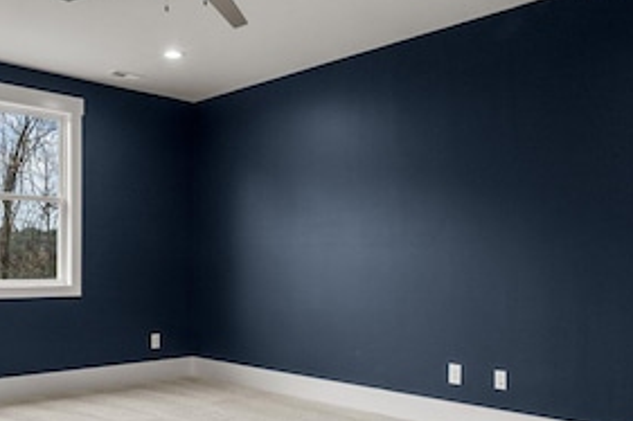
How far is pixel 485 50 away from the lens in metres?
4.52

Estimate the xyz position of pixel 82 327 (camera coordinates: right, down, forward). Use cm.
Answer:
(-202, 101, 530)

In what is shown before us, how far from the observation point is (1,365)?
4.74m

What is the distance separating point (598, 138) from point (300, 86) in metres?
2.39

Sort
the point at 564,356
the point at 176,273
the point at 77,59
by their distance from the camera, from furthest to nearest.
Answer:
the point at 176,273 > the point at 77,59 > the point at 564,356

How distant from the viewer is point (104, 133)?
5614 millimetres

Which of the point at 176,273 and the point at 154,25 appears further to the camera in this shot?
the point at 176,273

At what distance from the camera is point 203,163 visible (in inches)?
246

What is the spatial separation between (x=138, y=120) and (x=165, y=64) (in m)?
0.93

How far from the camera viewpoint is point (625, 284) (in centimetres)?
383

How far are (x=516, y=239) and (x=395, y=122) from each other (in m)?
1.25

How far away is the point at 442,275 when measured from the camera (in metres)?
4.58

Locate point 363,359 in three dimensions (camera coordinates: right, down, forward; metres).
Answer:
(0.33, 1.13, 4.90)

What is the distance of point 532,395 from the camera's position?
4.08 meters

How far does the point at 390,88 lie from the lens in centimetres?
497

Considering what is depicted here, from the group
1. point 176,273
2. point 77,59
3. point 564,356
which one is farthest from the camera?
point 176,273

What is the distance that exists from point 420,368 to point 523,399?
0.73 metres

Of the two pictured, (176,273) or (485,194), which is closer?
(485,194)

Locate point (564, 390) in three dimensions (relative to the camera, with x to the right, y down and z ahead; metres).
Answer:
(1.42, 1.07, 3.96)

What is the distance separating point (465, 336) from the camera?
174 inches

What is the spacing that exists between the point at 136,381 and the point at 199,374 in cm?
67

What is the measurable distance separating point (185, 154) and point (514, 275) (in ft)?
11.1

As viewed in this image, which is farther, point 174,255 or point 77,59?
point 174,255
